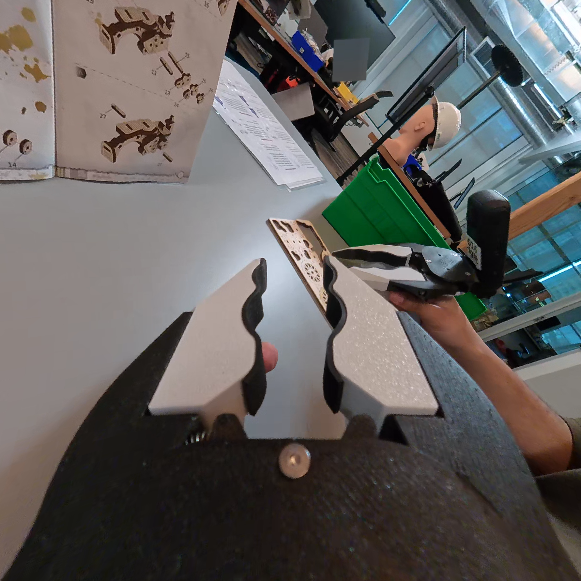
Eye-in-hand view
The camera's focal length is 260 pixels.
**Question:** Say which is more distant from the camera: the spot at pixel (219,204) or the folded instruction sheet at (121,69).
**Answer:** The spot at pixel (219,204).

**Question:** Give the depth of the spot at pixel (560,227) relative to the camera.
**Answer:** Roughly 4495 mm.

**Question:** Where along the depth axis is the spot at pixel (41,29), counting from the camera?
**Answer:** Roughly 110 mm.

